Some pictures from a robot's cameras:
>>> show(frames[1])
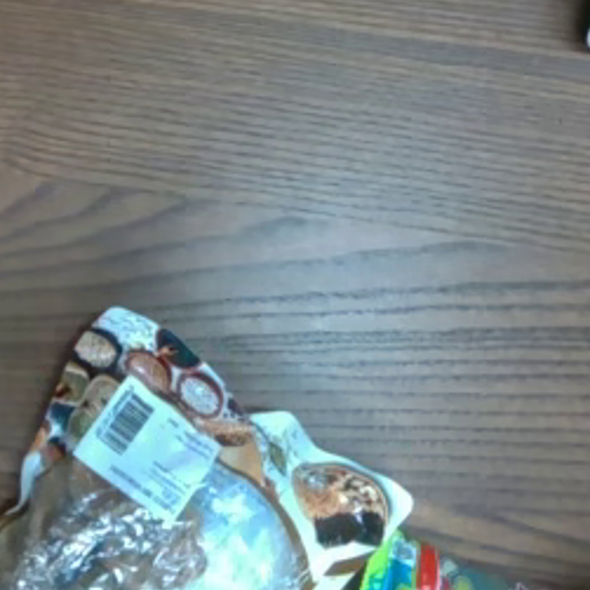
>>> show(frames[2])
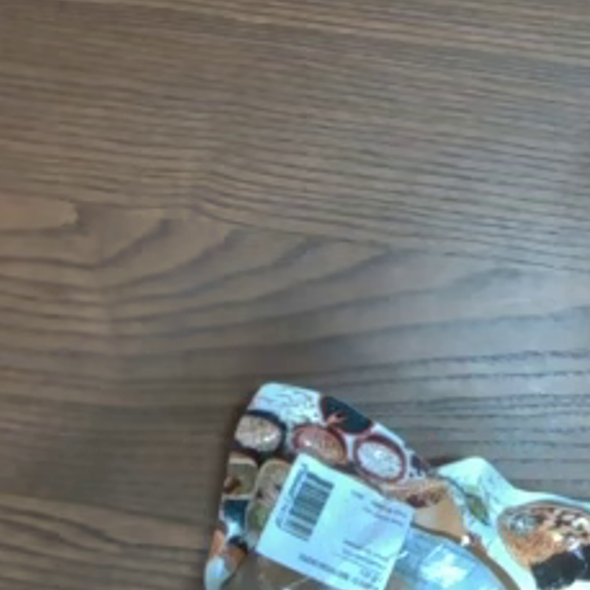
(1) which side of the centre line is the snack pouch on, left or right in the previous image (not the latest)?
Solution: Left.
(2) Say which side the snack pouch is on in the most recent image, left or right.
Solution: Right.
